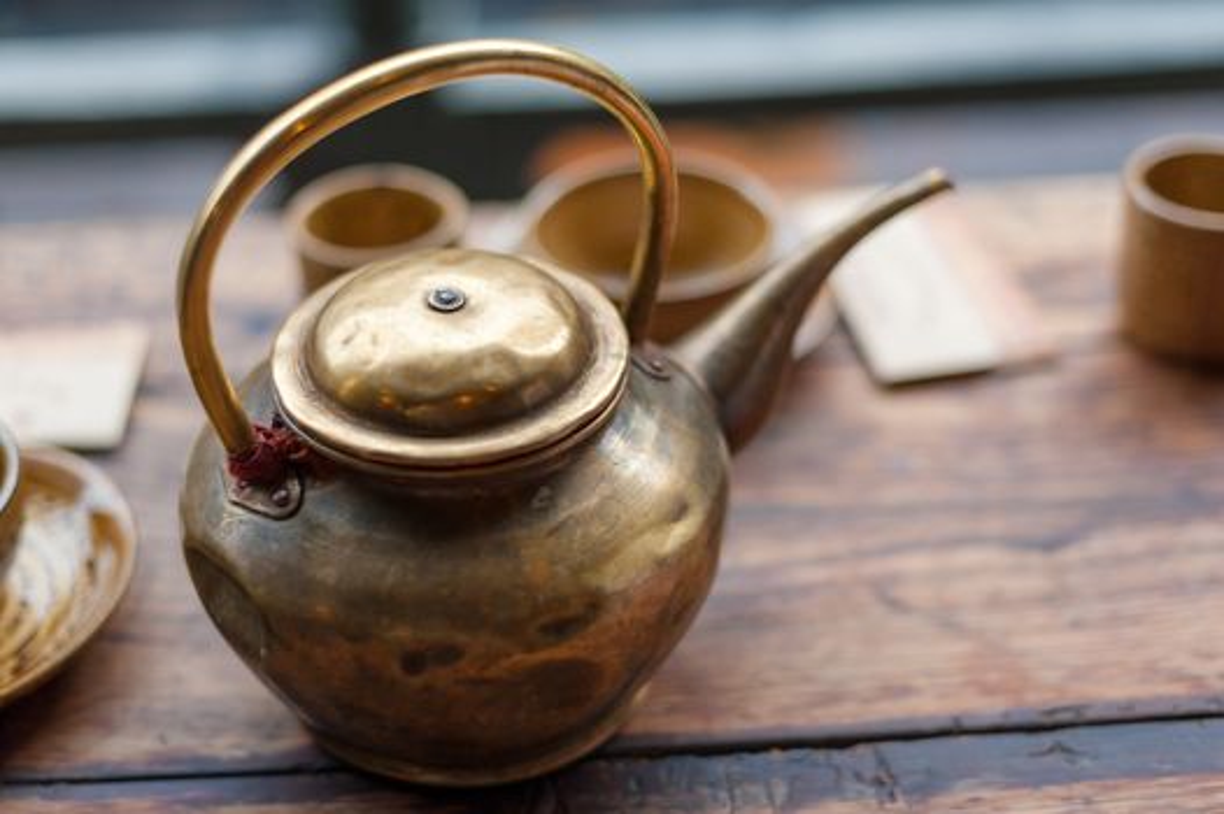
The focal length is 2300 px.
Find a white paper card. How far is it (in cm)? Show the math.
Position in the image: (906, 301)
Edges: (822, 198), (966, 373)
Apparent size = sqrt((966 - 822)^2 + (373 - 198)^2) = 227 px
Actual size: about 8.3 cm
Distance = focal length * actual size / apparent size = 2300 * 8.3 / 227 = 84.1 cm
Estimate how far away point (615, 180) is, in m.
0.830
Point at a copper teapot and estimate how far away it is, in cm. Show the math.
Position in the image: (471, 461)
Edges: (345, 754), (638, 98)
Apparent size = sqrt((638 - 345)^2 + (754 - 98)^2) = 718 px
Actual size: about 18.8 cm
Distance = focal length * actual size / apparent size = 2300 * 18.8 / 718 = 60.2 cm
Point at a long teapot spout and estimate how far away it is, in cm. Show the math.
Position in the image: (778, 317)
Edges: (710, 394), (927, 170)
Apparent size = sqrt((927 - 710)^2 + (394 - 170)^2) = 312 px
Actual size: about 9.2 cm
Distance = focal length * actual size / apparent size = 2300 * 9.2 / 312 = 67.8 cm
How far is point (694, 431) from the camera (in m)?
0.638
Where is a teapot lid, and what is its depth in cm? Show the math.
Position in the image: (450, 361)
Edges: (273, 375), (627, 347)
Apparent size = sqrt((627 - 273)^2 + (375 - 347)^2) = 355 px
Actual size: about 9.2 cm
Distance = focal length * actual size / apparent size = 2300 * 9.2 / 355 = 59.6 cm
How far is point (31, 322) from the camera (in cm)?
83.9
